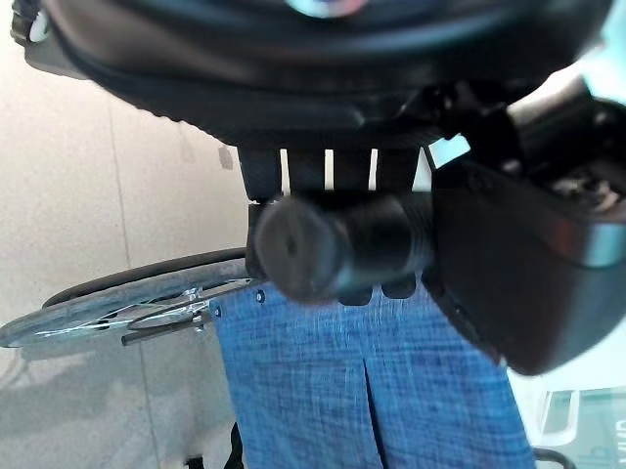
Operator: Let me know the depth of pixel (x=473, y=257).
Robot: 7.7 cm
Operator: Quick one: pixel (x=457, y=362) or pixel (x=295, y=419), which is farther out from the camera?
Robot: Pixel (x=295, y=419)
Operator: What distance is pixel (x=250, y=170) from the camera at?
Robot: 10.9 cm
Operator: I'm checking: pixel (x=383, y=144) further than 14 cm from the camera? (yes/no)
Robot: No
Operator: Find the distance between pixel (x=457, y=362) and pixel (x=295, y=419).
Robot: 15.8 cm
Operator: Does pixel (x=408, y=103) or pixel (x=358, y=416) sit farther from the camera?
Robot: Pixel (x=358, y=416)
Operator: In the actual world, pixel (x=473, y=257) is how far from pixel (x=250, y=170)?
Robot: 7.9 cm
